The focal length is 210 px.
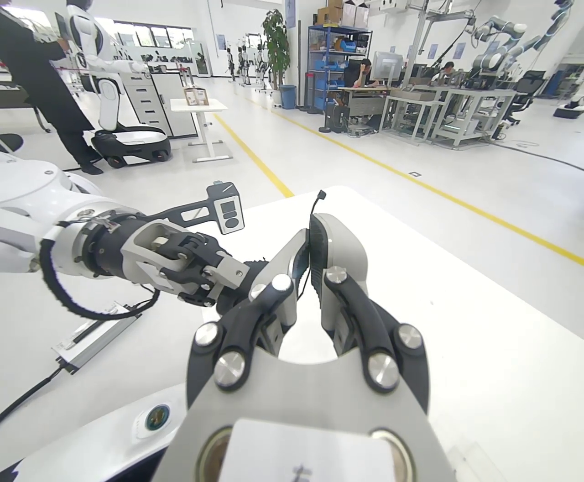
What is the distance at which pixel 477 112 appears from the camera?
3.476m

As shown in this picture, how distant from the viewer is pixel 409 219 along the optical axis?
1.859m

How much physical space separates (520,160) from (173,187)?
15.182 feet

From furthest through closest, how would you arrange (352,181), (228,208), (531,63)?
1. (531,63)
2. (352,181)
3. (228,208)

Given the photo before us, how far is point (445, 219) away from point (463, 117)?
9.077 ft

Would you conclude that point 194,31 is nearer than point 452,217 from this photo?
No

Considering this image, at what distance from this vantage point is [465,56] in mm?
3630

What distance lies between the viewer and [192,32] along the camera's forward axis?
5188 mm

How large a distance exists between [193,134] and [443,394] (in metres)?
4.278

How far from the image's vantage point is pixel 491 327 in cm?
39.1

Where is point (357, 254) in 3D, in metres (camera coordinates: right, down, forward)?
(0.023, 0.014, 0.099)

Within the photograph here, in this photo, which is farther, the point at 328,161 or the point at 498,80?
the point at 498,80

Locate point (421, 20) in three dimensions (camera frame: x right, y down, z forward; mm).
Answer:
(1880, -3447, 3421)

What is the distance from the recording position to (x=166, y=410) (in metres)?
0.509

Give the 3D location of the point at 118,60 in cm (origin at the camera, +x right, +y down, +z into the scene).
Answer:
(-182.1, -157.3, 193.2)

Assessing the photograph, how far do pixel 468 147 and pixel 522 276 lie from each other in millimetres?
2927

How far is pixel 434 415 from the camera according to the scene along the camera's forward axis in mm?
289

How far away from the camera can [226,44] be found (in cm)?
553.9

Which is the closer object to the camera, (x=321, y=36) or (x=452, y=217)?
(x=452, y=217)

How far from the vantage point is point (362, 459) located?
1.64 inches

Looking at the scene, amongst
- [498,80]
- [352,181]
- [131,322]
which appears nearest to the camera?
[131,322]

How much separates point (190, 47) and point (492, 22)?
6.476 meters

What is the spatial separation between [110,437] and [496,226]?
254.8 cm
